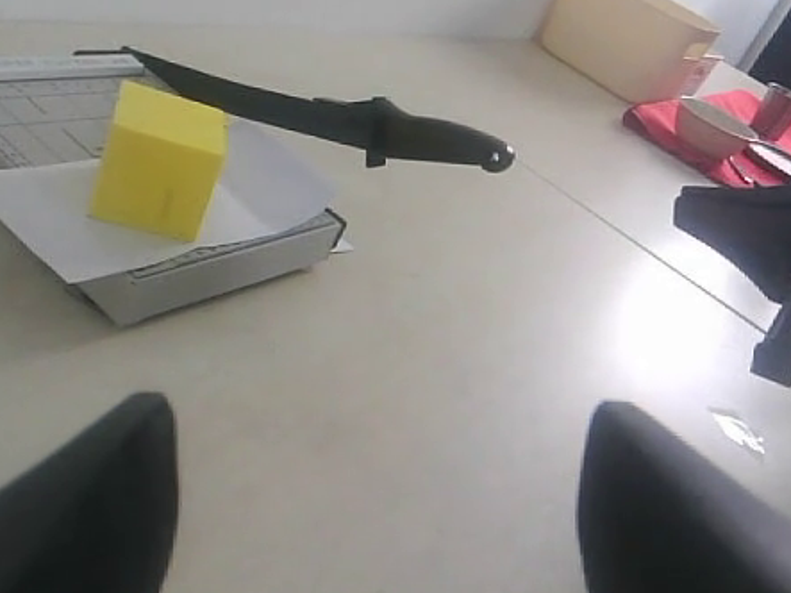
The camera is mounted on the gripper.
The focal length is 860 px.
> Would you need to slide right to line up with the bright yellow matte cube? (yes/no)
no
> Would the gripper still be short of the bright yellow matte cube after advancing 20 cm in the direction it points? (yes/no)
yes
